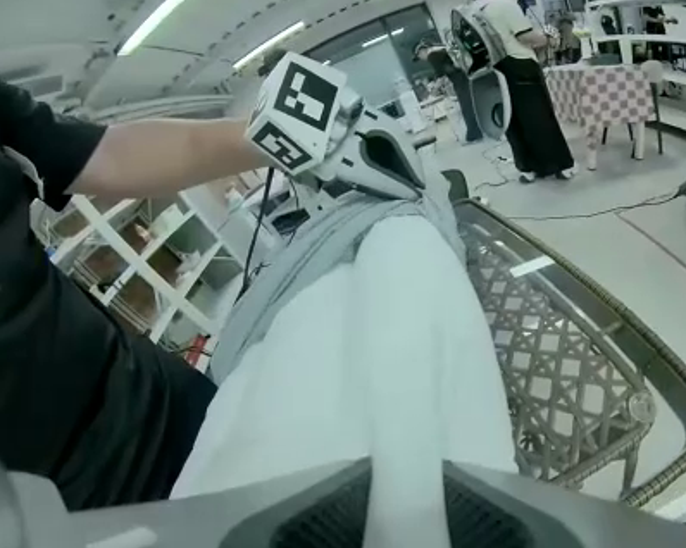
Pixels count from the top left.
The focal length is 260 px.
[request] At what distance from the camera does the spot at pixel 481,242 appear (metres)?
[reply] 0.449
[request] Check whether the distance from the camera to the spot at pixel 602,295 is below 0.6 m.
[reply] yes
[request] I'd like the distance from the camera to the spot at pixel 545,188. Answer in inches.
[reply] 62.3
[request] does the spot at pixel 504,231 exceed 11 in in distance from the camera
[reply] yes
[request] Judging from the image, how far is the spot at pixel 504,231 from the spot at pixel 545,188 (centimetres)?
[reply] 174.7
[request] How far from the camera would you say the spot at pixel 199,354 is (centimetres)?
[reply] 201.3
